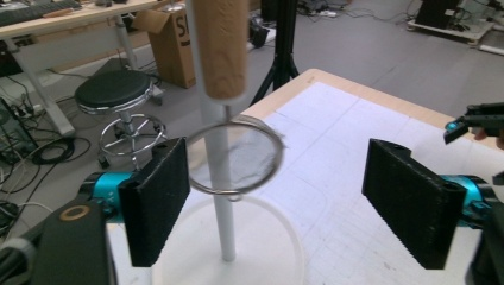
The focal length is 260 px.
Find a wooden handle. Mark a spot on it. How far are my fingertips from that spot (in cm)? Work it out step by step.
Where the fingertips would meet: at (274, 159), depth ≈ 11.4 cm
Wooden handle: at (221, 14), depth ≈ 13.8 cm
Forward = object depth − fingertip depth = 13.8 − 11.4 = 2.4 cm
Right of the fingertips ≈ -2.6 cm
Down from the fingertips ≈ -7.6 cm
Straight-line distance = √(forward² + right² + down²) = √(2.4² + (-2.6)² + (-7.6)²) = 8.4 cm
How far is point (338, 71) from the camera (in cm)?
222.7
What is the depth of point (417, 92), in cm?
198.8
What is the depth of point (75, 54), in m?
1.68
